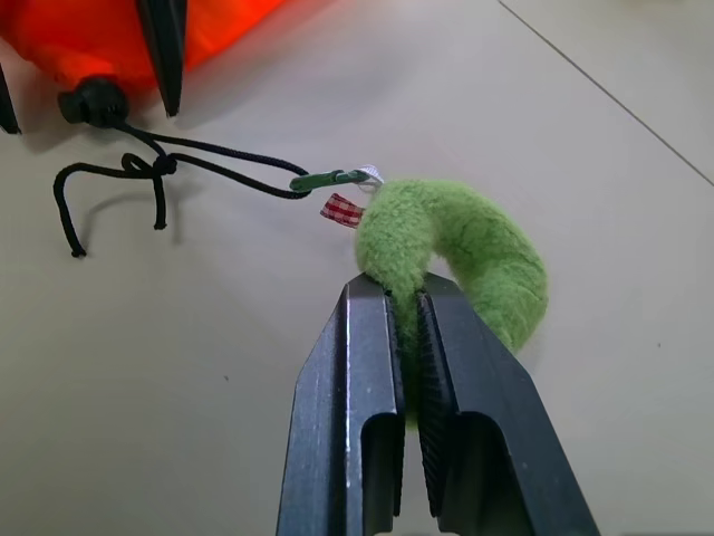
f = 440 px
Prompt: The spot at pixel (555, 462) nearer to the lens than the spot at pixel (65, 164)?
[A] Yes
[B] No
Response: [A]

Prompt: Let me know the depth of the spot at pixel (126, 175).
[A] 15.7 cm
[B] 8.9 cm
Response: [A]

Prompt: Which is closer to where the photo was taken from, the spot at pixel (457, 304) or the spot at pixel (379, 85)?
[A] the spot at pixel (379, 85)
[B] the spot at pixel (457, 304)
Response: [B]

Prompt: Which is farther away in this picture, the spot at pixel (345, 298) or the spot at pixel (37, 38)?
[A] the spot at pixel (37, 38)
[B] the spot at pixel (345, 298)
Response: [A]

